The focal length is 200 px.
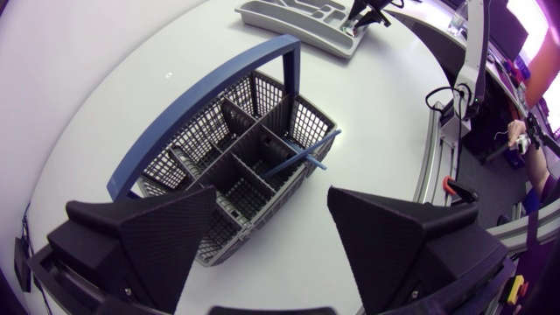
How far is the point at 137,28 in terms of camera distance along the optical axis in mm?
482

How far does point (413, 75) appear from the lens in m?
0.445

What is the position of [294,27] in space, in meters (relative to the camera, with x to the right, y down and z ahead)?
(0.057, -0.290, 0.438)

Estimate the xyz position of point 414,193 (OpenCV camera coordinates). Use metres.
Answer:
(0.276, 0.099, 0.303)

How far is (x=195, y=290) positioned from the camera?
0.237 meters

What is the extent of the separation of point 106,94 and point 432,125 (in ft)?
2.877

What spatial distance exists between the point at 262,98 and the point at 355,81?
24.8 cm

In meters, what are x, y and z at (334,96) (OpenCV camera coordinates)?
(0.133, -0.098, 0.398)

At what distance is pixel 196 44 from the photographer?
1.609ft

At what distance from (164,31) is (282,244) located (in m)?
0.721

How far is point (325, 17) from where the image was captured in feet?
1.571

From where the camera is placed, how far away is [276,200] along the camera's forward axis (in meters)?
0.196

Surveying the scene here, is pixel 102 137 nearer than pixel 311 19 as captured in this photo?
Yes

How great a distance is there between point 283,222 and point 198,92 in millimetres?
239

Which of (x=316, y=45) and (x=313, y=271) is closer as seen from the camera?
(x=313, y=271)

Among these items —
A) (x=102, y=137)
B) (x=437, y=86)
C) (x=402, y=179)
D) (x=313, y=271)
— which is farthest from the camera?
(x=437, y=86)

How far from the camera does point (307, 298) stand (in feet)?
0.766

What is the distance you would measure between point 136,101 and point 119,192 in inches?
15.84

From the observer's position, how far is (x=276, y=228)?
287 mm

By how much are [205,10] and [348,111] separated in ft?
2.087

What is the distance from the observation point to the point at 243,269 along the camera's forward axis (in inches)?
10.11

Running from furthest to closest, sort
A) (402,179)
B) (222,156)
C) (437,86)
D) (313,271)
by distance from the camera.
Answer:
1. (437,86)
2. (402,179)
3. (313,271)
4. (222,156)
